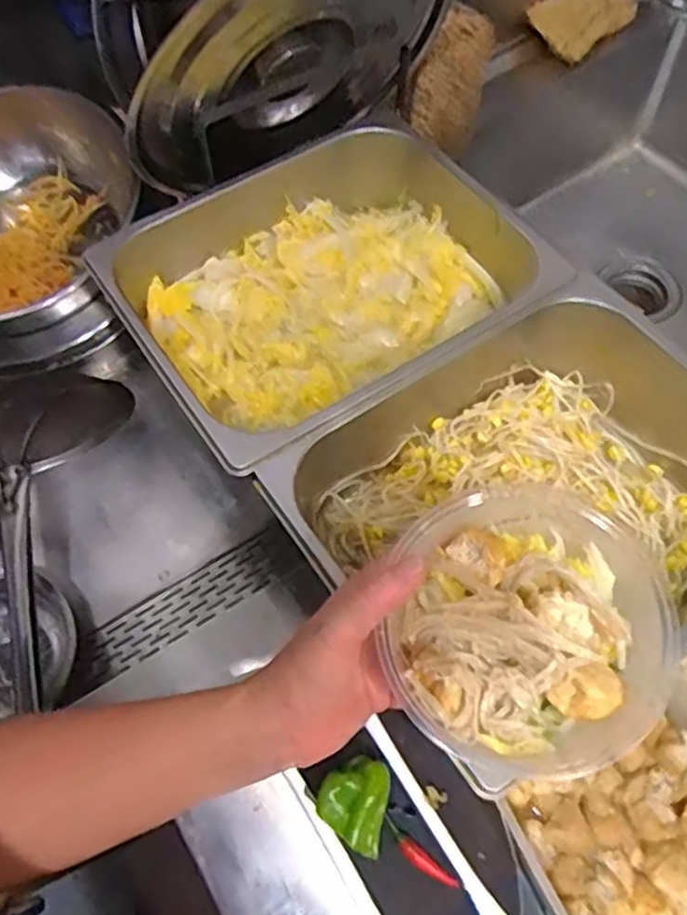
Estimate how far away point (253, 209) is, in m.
0.570
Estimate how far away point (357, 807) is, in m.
0.461
